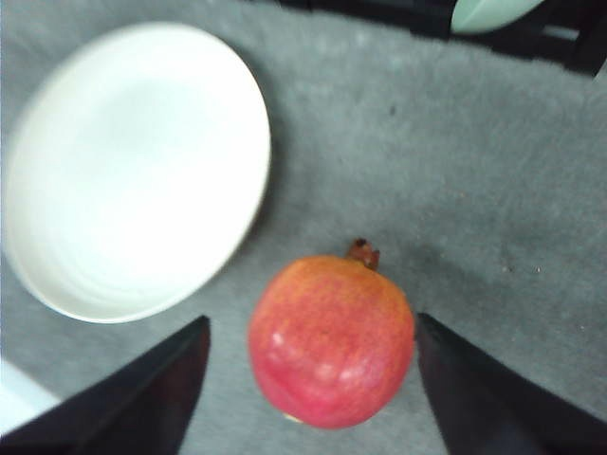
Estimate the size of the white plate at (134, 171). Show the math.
Physical size ≈ 19.7 cm
Opposite edges: (122, 322), (151, 23)
Size in the image = √((151 - 122)² + (322 - 23)²) = 300 px
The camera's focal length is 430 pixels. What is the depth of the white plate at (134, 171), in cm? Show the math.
Depth = focal length · physical size / size in the image = 430 · 19.7 / 300 = 28.2 cm
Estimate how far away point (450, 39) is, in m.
0.254
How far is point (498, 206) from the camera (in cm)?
22.9
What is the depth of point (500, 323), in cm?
21.8
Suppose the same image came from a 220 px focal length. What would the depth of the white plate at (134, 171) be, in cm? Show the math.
Depth = focal length · physical size / size in the image = 220 · 19.7 / 300 = 14.4 cm
